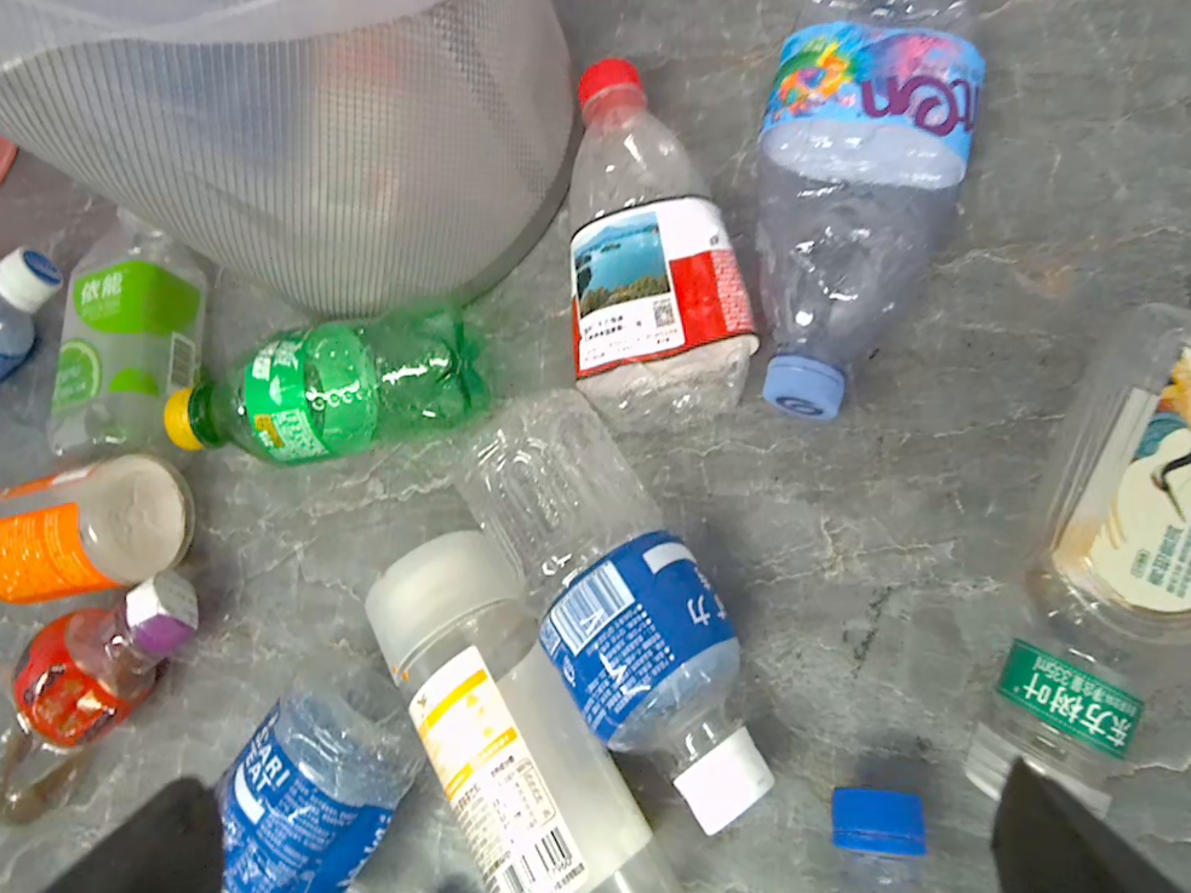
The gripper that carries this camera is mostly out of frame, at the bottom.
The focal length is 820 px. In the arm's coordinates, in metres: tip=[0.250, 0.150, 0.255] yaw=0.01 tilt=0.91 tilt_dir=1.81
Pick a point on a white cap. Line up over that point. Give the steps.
White cap: pixel (728, 776)
Where the gripper would land: (789, 776)
Error right in the image ≈ -0.017 m
Error up in the image ≈ 0.000 m
Image right, in the arm's axes = (cos(yaw), sin(yaw)) = (cos(0.01), sin(0.01)) = (1.000, 0.010)
Image up, in the arm's axes = (-sin(yaw), cos(yaw)) = (-0.010, 1.000)
Move = error right * image right + error up * image up = -0.017 * (1.000, 0.010) + 0.000 * (-0.010, 1.000) = (-0.017, 0.000) m
Target = tip + move = (0.250, 0.150) + (-0.017, 0.000) = (0.233, 0.150) m
Distance to move = sqrt((-0.017)^2 + 0.000^2) = 0.017 m
Lined up before moving (within 0.02 m)? 0.017 < 0.02, so yes
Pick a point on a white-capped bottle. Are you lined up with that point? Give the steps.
White-capped bottle: pixel (559, 831)
Where the gripper would land: (789, 776)
Error right in the image ≈ -0.073 m
Error up in the image ≈ -0.015 m
Image right, in the arm's axes = (cos(yaw), sin(yaw)) = (cos(0.01), sin(0.01)) = (1.000, 0.010)
Image up, in the arm's axes = (-sin(yaw), cos(yaw)) = (-0.010, 1.000)
Move = error right * image right + error up * image up = -0.073 * (1.000, 0.010) + (-0.015) * (-0.010, 1.000) = (-0.073, -0.016) m
Target = tip + move = (0.250, 0.150) + (-0.073, -0.016) = (0.177, 0.134) m
Distance to move = sqrt((-0.073)^2 + (-0.016)^2) = 0.075 m
Lined up (within 0.02 m)? 0.075 >= 0.02, so no
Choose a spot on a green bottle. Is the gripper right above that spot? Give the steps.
Green bottle: pixel (341, 388)
Where the gripper would land: (789, 776)
Error right in the image ≈ -0.181 m
Error up in the image ≈ 0.147 m
Image right, in the arm's axes = (cos(yaw), sin(yaw)) = (cos(0.01), sin(0.01)) = (1.000, 0.010)
Image up, in the arm's axes = (-sin(yaw), cos(yaw)) = (-0.010, 1.000)
Move = error right * image right + error up * image up = -0.181 * (1.000, 0.010) + 0.147 * (-0.010, 1.000) = (-0.182, 0.145) m
Target = tip + move = (0.250, 0.150) + (-0.182, 0.145) = (0.068, 0.295) m
Distance to move = sqrt((-0.182)^2 + 0.145^2) = 0.233 m
Lined up (within 0.02 m)? 0.233 >= 0.02, so no
